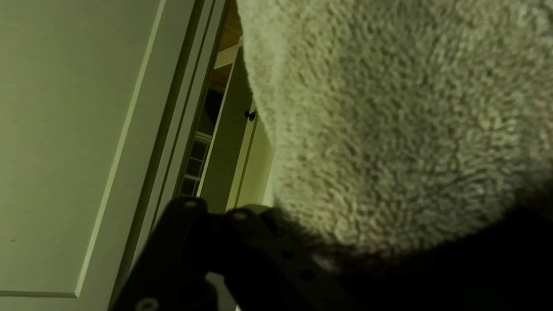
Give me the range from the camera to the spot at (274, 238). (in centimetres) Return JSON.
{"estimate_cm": 10.5}
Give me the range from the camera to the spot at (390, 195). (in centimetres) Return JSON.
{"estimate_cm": 10.9}
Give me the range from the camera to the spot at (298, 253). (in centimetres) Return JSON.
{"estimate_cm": 9.6}
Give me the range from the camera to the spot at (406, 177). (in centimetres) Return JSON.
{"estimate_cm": 10.8}
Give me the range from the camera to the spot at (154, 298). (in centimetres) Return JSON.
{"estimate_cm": 8.5}
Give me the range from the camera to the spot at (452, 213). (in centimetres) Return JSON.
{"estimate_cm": 10.6}
